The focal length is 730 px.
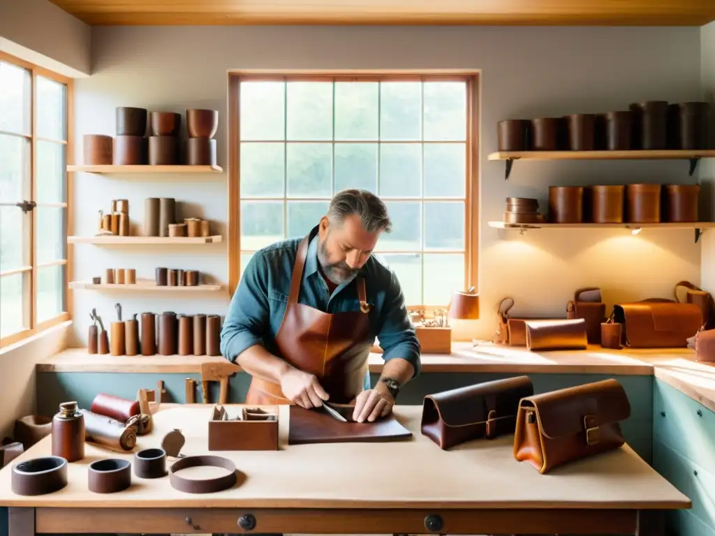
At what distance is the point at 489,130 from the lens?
4.70 meters

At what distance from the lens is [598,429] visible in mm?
2350

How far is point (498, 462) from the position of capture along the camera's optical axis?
2273 mm

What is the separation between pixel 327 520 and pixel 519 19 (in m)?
3.53

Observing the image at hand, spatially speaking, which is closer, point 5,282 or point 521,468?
point 521,468

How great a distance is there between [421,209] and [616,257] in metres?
1.31

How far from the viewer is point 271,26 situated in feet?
15.3

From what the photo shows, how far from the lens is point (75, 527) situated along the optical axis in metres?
2.01

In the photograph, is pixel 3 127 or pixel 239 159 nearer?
pixel 3 127

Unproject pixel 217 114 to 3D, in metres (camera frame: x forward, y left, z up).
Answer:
(4.54, 0.87, 0.95)

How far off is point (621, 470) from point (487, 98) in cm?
299

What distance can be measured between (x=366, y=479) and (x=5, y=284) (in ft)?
8.93

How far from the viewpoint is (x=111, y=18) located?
449 cm

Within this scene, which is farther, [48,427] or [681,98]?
[681,98]

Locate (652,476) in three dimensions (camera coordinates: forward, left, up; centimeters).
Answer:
(220, -88, -62)

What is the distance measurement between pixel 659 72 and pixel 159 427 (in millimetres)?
3833

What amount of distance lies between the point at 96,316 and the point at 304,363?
2.10m

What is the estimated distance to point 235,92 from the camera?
4781mm

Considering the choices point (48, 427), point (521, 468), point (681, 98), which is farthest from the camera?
point (681, 98)

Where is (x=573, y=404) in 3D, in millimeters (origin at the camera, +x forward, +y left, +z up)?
(2340, -689, -435)

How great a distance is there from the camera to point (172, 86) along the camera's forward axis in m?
4.68

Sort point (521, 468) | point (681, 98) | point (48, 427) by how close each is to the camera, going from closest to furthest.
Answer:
point (521, 468) → point (48, 427) → point (681, 98)

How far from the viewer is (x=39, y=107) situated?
14.3 feet
